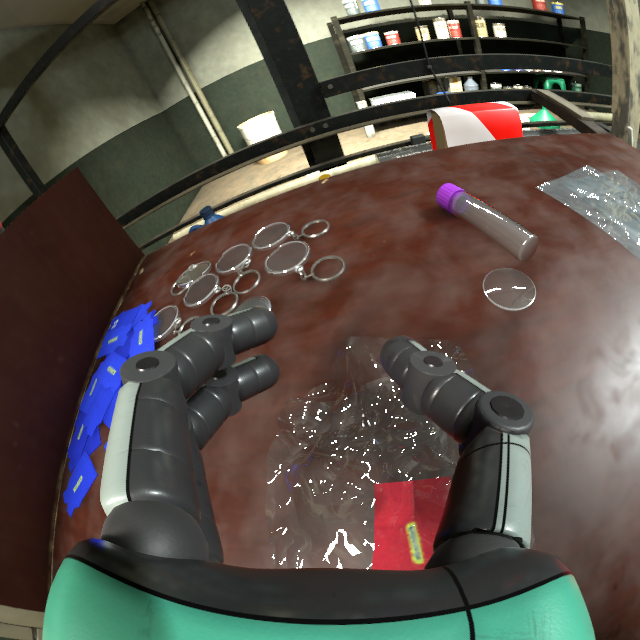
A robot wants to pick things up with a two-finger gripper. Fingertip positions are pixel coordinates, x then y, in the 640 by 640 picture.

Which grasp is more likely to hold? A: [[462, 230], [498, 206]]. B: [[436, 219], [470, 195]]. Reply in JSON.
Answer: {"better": "B", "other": "misses"}

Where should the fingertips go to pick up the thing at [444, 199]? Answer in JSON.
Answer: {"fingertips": [[426, 206], [479, 205]]}

